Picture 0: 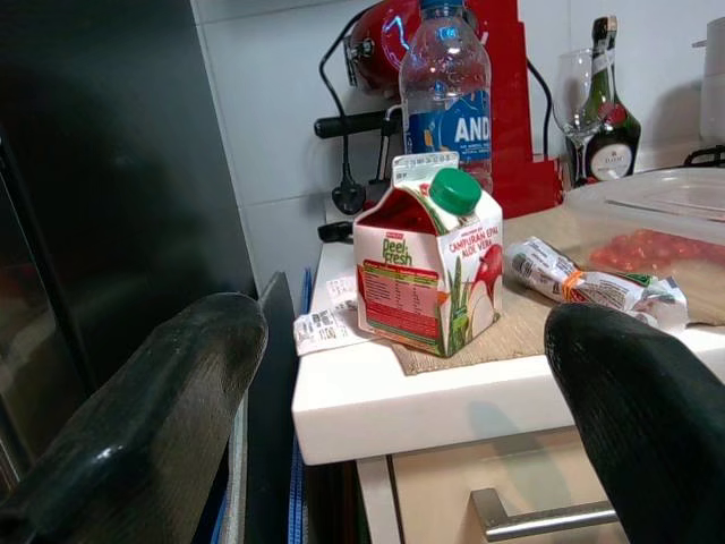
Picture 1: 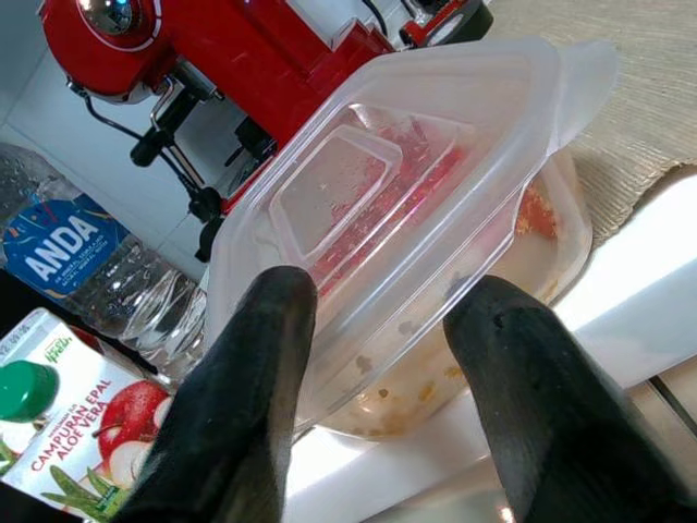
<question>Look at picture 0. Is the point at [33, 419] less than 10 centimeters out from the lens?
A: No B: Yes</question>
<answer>A</answer>
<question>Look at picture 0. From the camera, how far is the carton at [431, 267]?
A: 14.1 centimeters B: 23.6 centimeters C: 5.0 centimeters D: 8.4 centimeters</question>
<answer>B</answer>
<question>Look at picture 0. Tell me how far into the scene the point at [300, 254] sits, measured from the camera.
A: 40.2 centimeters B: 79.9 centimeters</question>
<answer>B</answer>
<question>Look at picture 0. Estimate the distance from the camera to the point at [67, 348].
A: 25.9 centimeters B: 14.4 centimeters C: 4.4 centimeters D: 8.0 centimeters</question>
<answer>A</answer>
